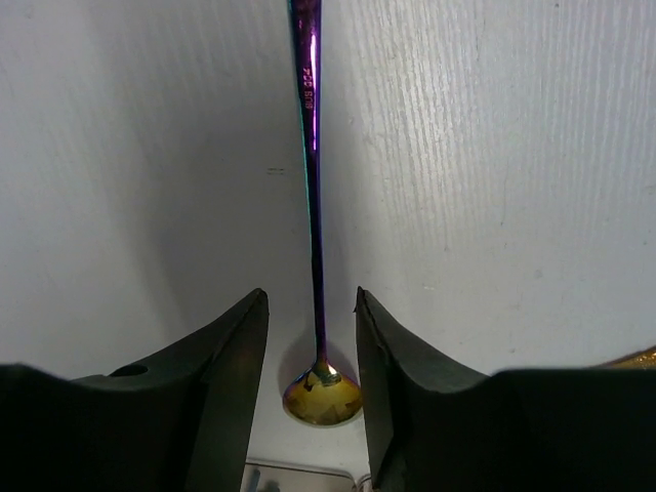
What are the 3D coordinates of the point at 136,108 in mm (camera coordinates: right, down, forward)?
(-71, -54, 148)

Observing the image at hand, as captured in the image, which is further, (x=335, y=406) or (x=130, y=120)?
(x=335, y=406)

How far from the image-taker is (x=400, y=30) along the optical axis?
13.8 cm

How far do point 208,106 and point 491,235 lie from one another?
0.124 metres

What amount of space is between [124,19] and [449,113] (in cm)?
12.0

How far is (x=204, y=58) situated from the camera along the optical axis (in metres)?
0.142

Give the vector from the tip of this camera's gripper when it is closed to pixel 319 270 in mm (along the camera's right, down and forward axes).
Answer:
(2, -9, 25)

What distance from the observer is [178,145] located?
15.4 centimetres

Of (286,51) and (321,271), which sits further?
(321,271)

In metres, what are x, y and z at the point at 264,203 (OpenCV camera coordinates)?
(-0.026, -0.020, 0.163)

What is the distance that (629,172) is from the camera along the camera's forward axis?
158 millimetres

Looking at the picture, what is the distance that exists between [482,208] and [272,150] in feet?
0.288

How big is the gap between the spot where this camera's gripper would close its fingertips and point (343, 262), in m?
0.030

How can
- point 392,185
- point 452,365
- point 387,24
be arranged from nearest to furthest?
point 452,365
point 387,24
point 392,185

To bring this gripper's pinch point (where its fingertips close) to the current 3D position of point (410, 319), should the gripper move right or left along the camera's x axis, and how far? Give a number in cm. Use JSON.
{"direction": "right", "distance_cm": 4.4}

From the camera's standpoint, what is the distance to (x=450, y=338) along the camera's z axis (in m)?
0.189

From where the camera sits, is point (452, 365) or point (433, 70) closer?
point (452, 365)

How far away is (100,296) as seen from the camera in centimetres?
17.9

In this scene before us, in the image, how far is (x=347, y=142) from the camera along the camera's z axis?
0.153m

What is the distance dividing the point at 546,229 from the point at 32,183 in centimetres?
21.1

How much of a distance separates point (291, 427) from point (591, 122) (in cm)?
19.5

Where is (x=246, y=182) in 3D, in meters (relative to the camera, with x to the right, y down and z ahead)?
(-0.032, -0.027, 0.159)

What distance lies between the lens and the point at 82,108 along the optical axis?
14.8cm

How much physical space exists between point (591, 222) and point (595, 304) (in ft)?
0.136

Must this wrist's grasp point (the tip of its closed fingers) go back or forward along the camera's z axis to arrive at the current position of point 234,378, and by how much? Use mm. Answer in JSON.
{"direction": "back", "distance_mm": 57}

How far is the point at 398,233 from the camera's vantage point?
0.551 feet

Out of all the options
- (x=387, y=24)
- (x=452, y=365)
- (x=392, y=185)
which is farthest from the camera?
(x=392, y=185)
